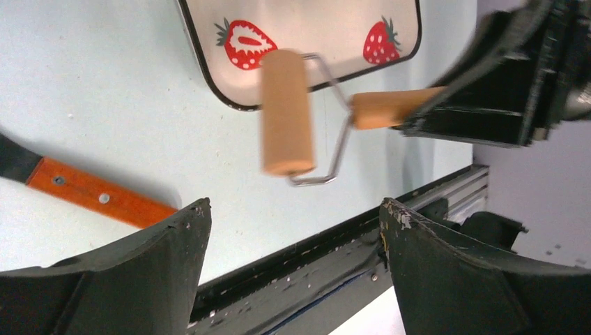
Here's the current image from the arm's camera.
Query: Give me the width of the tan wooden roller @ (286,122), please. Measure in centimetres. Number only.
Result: 3.6
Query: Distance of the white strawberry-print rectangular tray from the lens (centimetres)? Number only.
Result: 39.3
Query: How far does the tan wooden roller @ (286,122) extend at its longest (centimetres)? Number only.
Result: 9.9
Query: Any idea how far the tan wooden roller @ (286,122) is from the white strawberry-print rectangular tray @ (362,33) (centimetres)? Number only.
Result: 24.6
